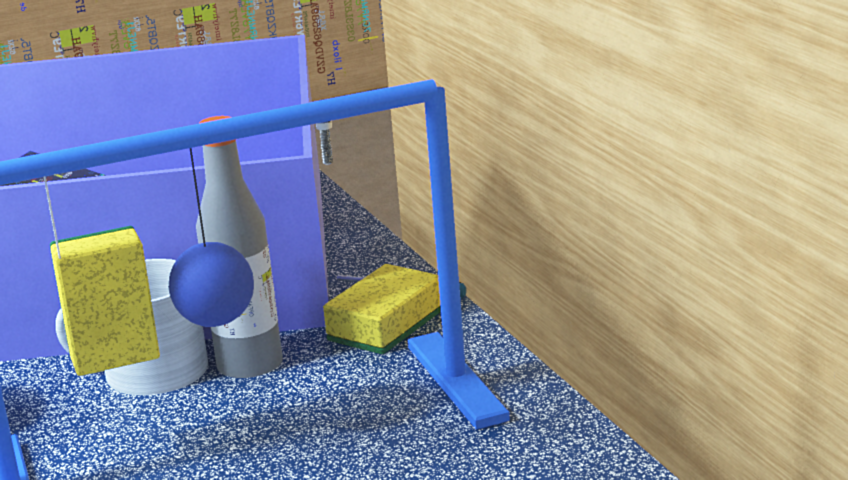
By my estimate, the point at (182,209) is 139 cm from the camera.
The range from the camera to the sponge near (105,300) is 119 cm.
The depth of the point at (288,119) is 118 cm.
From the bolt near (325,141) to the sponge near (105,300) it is 21 cm.
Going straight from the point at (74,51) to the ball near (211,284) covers 336 cm.
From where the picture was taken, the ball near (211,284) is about 118 cm away.
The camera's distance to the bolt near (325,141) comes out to 121 cm.
